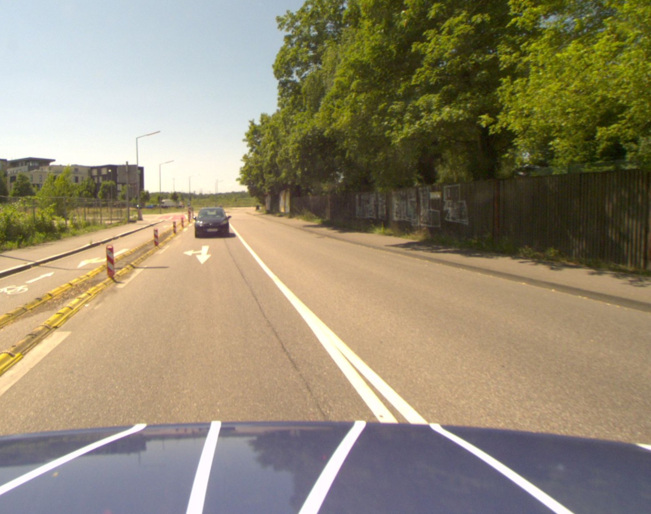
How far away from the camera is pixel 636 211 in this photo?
10.5 m

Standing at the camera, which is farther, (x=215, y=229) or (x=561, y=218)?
(x=215, y=229)

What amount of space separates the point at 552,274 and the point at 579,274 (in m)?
0.49

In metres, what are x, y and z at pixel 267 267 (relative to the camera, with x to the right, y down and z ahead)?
(-1.64, 0.28, 11.49)

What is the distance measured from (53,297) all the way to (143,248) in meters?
8.81

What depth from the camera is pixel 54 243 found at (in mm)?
16401

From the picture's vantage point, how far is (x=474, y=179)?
16087 millimetres

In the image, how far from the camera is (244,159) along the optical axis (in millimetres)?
49659

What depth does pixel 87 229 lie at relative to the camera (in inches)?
868

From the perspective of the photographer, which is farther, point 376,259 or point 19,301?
point 376,259

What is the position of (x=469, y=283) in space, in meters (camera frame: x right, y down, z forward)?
(2.82, 0.49, 10.13)

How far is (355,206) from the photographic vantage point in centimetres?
2484

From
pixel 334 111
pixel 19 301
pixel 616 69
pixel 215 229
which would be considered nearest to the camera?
pixel 19 301

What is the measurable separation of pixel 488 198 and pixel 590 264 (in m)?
3.55

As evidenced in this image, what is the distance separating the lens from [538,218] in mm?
12651

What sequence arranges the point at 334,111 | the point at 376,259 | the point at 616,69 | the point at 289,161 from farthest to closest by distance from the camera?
the point at 289,161, the point at 334,111, the point at 376,259, the point at 616,69

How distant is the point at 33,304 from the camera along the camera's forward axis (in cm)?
665

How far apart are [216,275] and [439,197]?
9370 mm

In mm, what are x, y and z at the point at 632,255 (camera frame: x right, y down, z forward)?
(5954, -127, 10648)

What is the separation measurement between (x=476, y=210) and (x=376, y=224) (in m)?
7.55

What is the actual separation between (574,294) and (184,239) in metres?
15.4

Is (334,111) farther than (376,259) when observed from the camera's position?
Yes

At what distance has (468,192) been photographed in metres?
15.0
